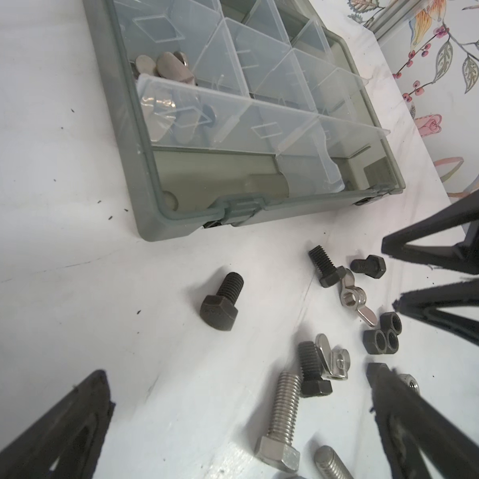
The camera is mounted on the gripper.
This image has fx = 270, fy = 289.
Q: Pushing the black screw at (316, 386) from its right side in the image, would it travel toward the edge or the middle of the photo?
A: the middle
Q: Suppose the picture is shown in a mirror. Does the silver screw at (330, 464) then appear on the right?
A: no
